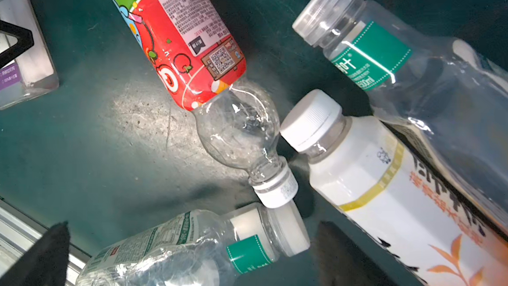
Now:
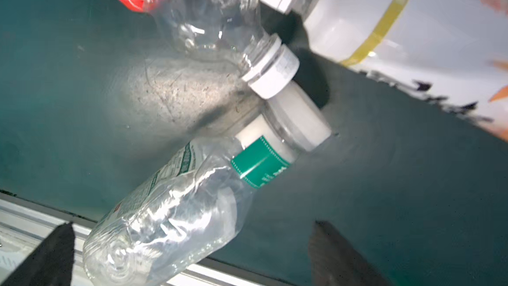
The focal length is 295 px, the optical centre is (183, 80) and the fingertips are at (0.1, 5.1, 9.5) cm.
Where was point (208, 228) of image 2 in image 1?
out of view
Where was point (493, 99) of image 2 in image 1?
[430, 270]
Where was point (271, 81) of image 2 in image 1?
[274, 197]
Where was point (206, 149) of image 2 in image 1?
[204, 225]
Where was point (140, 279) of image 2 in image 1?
out of view
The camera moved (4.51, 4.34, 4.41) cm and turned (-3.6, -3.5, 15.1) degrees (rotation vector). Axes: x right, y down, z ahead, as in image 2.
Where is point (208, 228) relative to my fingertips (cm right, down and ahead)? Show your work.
Match in image 1: out of view, so can't triangulate
Depth ~ 19.3 cm
Right of the camera ~ 1.6 cm
Down from the camera ~ 9.1 cm
Offset = (right, down, depth) - fingertips = (1.6, 9.1, 19.3) - (0.1, 5.1, 9.5) = (1.5, 4.0, 9.8) cm
Between the fingers? no
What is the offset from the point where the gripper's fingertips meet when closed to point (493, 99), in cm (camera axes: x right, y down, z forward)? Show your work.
Match in image 1: (430, 270)
Lens distortion: small, but non-square pixels can throw off triangulation
Depth ~ 12.4 cm
Right of the camera = (x - centre x) * depth / focal length = (493 - 183) * 12.4 / 295 = 13.0 cm
Down from the camera = (y - centre y) * depth / focal length = (99 - 80) * 12.4 / 295 = 0.8 cm
Offset = (right, down, depth) - fingertips = (13.0, 0.8, 12.4) - (0.1, 5.1, 9.5) = (12.9, -4.3, 2.9) cm
Between the fingers? no
